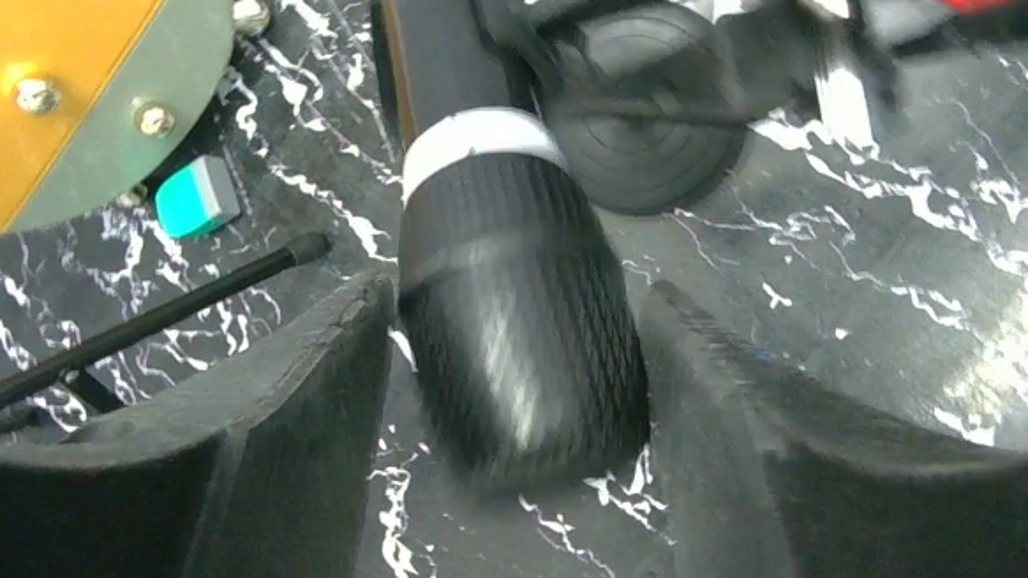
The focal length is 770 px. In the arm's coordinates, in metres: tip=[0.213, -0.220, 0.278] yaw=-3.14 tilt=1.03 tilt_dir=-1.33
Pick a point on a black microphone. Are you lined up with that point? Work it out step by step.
Black microphone: at (515, 316)
Spot straight below the gripper: (513, 286)
Error right in the image ≈ 0.008 m
Error up in the image ≈ -0.005 m
Image right, in the arm's axes = (cos(yaw), sin(yaw)) = (cos(-3.14), sin(-3.14)) = (-1.000, -0.002)
Image up, in the arm's axes = (-sin(yaw), cos(yaw)) = (0.002, -1.000)
Move = error right · image right + error up · image up = 0.008 · (-1.000, -0.002) + (-0.005) · (0.002, -1.000) = (-0.008, 0.005) m
Target = tip + move = (0.213, -0.220) + (-0.008, 0.005) = (0.205, -0.215) m
Distance to move = √((-0.008)² + 0.005²) = 0.009 m
Lined up (within 0.02 m)? 0.009 < 0.02, so yes
